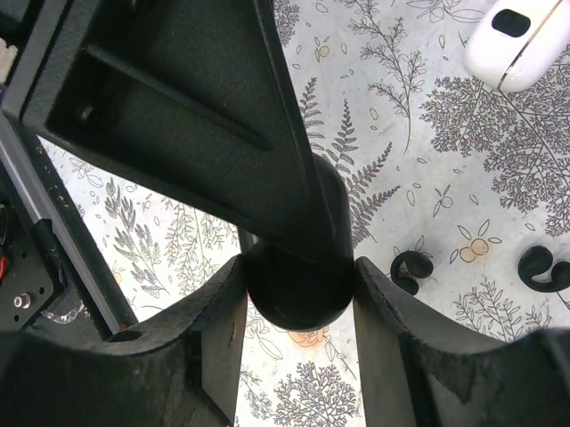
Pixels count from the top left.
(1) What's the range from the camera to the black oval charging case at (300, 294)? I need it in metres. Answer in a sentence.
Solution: In camera coordinates, the black oval charging case at (300, 294) has a depth of 0.129 metres.
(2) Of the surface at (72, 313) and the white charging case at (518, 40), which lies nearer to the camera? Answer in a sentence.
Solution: Between the surface at (72, 313) and the white charging case at (518, 40), the one more in the foreground is the white charging case at (518, 40).
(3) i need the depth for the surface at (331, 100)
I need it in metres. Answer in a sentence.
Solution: From the lens, the surface at (331, 100) is about 0.259 metres away.
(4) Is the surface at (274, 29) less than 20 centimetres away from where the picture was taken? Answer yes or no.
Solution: yes
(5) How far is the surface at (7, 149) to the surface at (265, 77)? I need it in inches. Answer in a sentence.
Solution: Measured point to point, the surface at (7, 149) and the surface at (265, 77) are 15.6 inches apart.
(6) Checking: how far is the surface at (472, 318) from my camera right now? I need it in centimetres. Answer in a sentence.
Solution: In this image, the depth of the surface at (472, 318) is roughly 21.4 centimetres.
